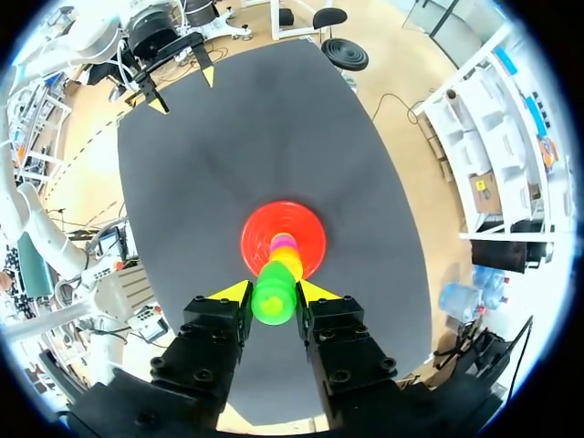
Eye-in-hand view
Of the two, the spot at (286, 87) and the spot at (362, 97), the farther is the spot at (362, 97).
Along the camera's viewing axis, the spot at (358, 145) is 398 mm out.
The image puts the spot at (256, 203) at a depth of 398 mm.
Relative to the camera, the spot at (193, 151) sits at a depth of 409 mm.
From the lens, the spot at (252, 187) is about 400 mm away.
